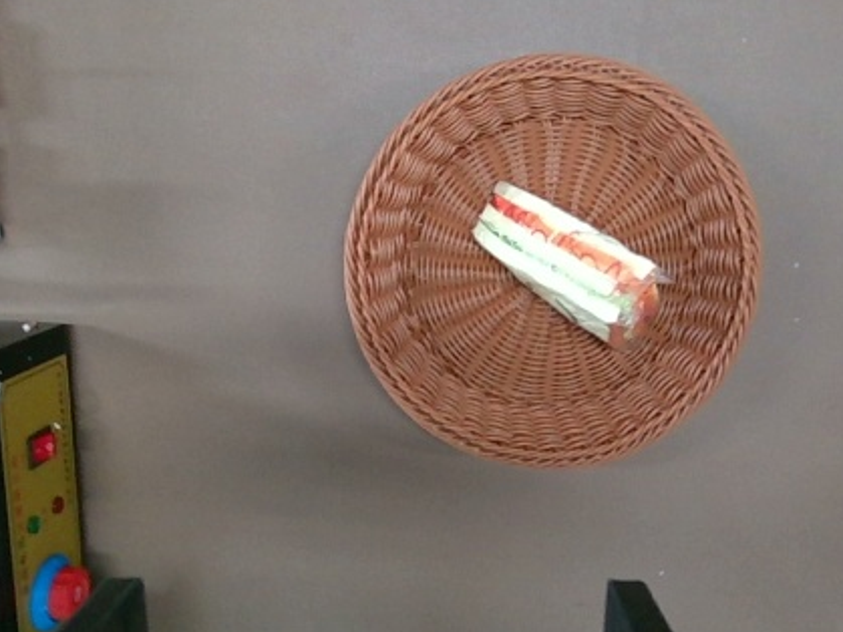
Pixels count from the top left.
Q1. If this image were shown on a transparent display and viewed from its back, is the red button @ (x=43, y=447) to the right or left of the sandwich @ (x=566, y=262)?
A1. right

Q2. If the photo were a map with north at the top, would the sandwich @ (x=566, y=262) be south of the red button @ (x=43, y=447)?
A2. no

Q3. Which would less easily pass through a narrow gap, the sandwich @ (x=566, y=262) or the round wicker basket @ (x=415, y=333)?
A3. the round wicker basket

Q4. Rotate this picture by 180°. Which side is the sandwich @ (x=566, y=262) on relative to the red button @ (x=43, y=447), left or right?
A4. left

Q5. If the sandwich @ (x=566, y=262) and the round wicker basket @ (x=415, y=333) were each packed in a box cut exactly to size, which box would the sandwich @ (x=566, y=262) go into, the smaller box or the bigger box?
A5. the smaller box

